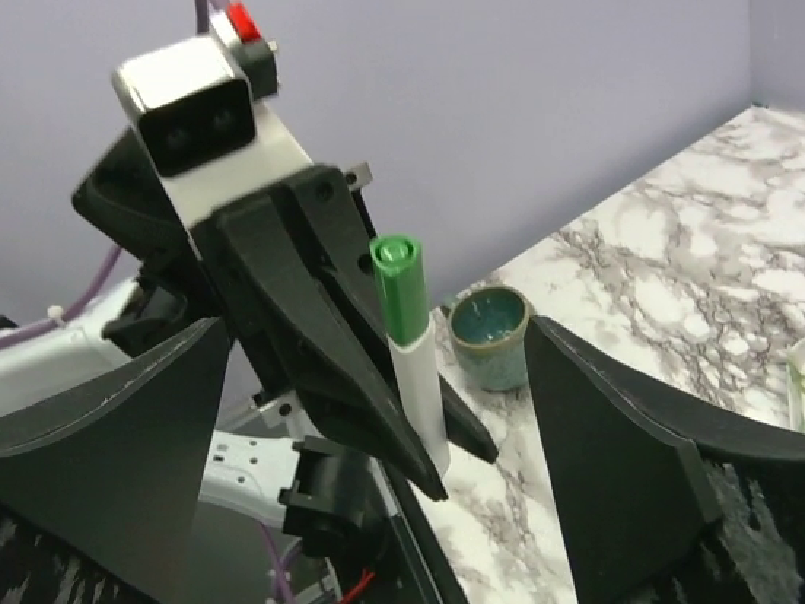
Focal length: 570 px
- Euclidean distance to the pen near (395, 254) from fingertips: 2.6 centimeters
